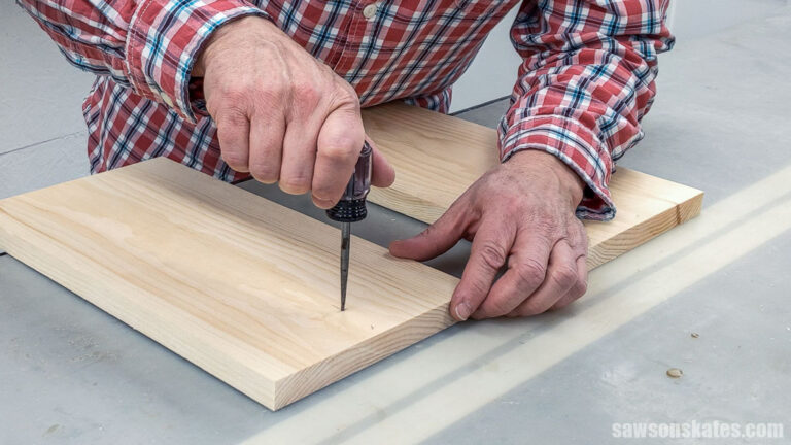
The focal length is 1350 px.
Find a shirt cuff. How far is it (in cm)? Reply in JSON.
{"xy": [570, 153], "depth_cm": 112.9}
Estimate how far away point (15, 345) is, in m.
0.933
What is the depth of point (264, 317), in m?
0.941
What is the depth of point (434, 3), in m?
1.188
